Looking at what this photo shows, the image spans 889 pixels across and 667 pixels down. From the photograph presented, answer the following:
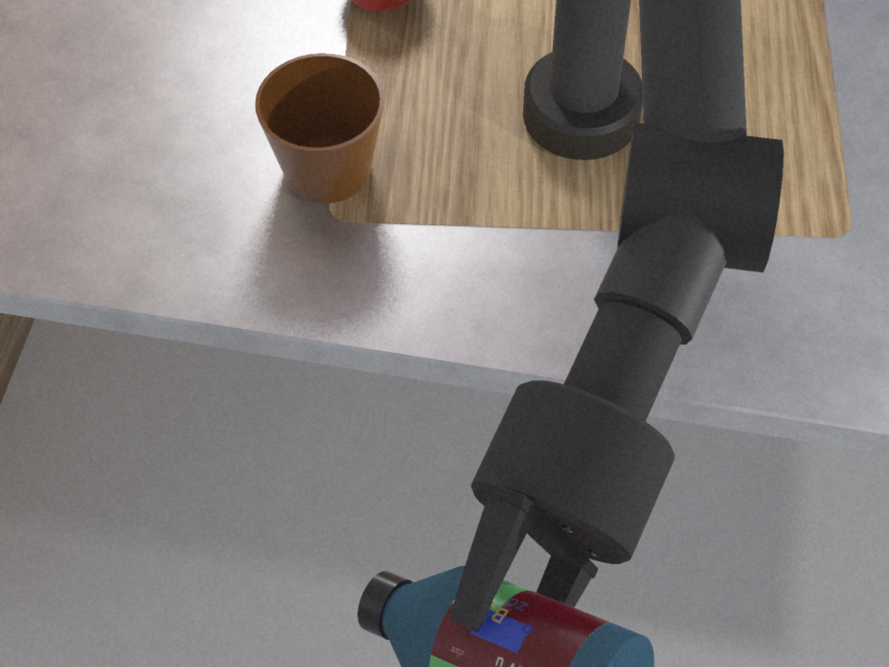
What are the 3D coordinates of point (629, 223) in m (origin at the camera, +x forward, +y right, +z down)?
(0.717, 0.089, -0.053)

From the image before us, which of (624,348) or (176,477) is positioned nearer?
(624,348)

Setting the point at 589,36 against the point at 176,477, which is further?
the point at 176,477

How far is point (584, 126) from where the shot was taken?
106.7 cm

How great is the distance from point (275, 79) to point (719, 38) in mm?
410

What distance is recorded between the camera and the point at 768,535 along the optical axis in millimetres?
1737

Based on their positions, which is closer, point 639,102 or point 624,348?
point 624,348

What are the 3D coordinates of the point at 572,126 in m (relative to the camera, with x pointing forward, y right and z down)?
(1.068, 0.092, -0.149)

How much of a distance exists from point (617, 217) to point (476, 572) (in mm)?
472

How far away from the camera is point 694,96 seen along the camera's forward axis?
2.365 feet

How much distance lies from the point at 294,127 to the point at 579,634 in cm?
55.4

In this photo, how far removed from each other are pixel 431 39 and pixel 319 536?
2.482 feet

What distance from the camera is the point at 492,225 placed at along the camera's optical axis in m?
1.064

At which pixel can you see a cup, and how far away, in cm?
[321, 118], 109.2 cm

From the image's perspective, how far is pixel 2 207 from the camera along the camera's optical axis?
1.077 metres

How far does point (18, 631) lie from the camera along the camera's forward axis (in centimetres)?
168.0

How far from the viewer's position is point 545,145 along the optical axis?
1093 mm

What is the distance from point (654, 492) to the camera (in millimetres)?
682
